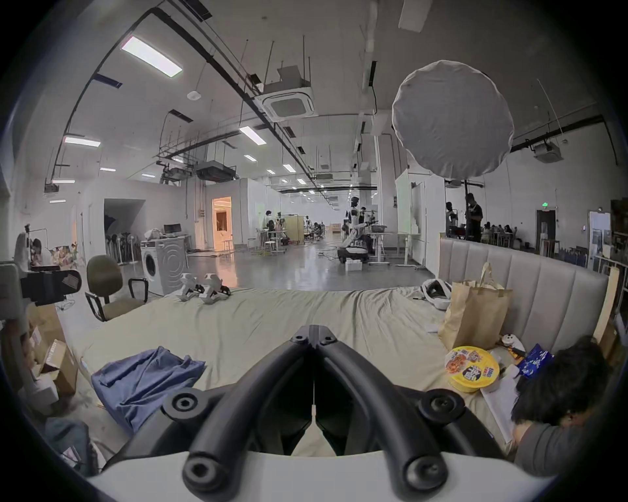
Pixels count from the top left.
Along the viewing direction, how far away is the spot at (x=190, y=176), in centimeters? The depth is 628.9cm.
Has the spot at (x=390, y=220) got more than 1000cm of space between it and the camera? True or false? False
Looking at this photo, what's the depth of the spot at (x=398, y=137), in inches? I'd estimate 40.9in.
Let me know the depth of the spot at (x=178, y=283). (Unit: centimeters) About 237.6cm.
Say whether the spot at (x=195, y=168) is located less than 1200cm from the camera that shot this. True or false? True
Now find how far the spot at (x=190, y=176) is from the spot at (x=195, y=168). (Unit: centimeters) Somewhere around 95.4cm.
